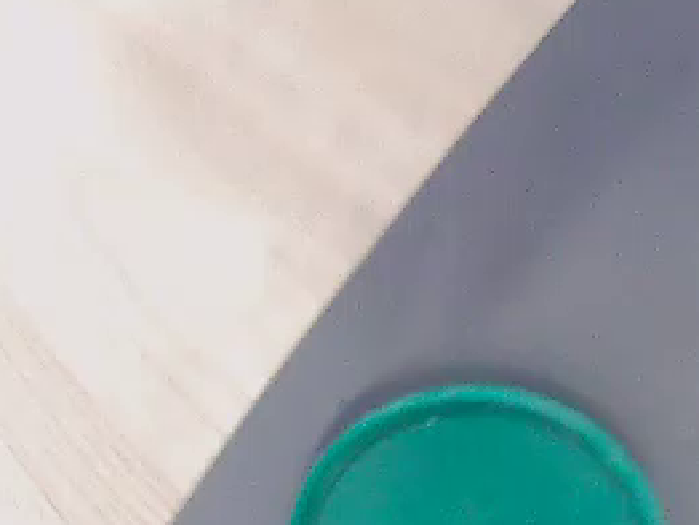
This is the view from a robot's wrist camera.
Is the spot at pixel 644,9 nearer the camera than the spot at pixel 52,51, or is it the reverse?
The spot at pixel 644,9
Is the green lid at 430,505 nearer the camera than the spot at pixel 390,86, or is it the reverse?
The green lid at 430,505
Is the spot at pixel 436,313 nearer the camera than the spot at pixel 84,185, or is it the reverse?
The spot at pixel 436,313
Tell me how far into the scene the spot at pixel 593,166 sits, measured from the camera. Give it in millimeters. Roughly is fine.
174 millimeters
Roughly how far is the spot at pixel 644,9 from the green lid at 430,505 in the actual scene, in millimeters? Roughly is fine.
137 millimeters
